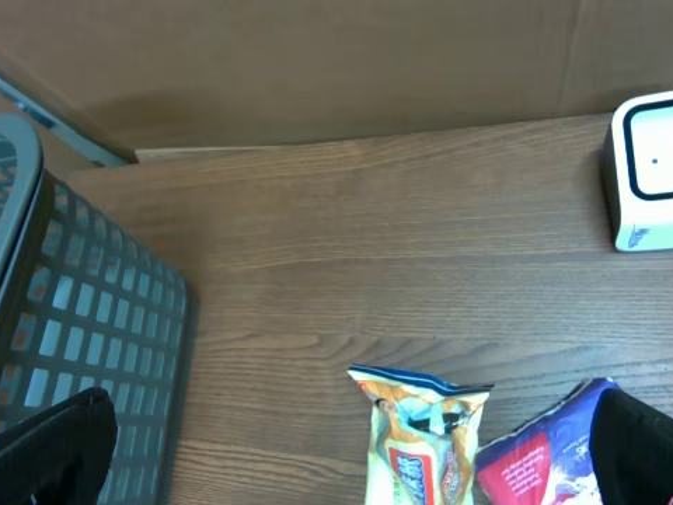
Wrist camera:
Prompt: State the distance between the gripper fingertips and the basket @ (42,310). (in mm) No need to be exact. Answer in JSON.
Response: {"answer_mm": 327}

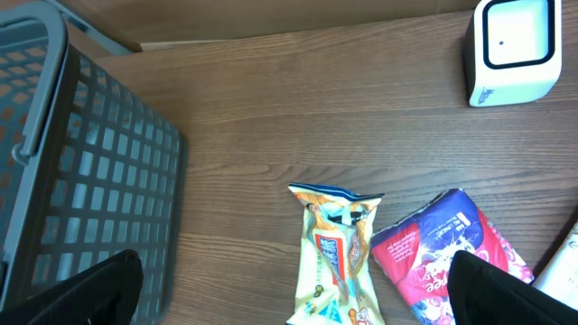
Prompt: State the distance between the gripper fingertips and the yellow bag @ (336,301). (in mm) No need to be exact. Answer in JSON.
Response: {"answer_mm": 334}

